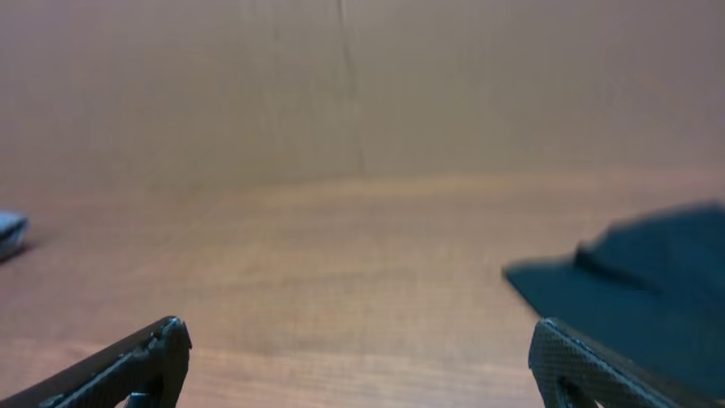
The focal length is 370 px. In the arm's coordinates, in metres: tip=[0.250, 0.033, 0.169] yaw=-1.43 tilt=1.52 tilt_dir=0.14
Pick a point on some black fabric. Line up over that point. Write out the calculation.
Black fabric: pixel (636, 290)
Where the gripper would land: below the picture
Gap right in the picture ≈ 0.234 m
Gap up in the picture ≈ 0.193 m
Picture right, in the arm's axes = (cos(yaw), sin(yaw)) = (cos(-1.43), sin(-1.43)) = (0.140, -0.990)
Picture up, in the arm's axes = (-sin(yaw), cos(yaw)) = (0.990, 0.140)
Move = gap right × picture right + gap up × picture up = 0.234 × (0.140, -0.990) + 0.193 × (0.990, 0.140) = (0.224, -0.205) m
New position = tip + move = (0.250, 0.033) + (0.224, -0.205) = (0.474, -0.172) m
Distance to move = √(0.224² + (-0.205)²) = 0.304 m
Already lined up (within 0.02 m)? 0.304 ≥ 0.02, so no
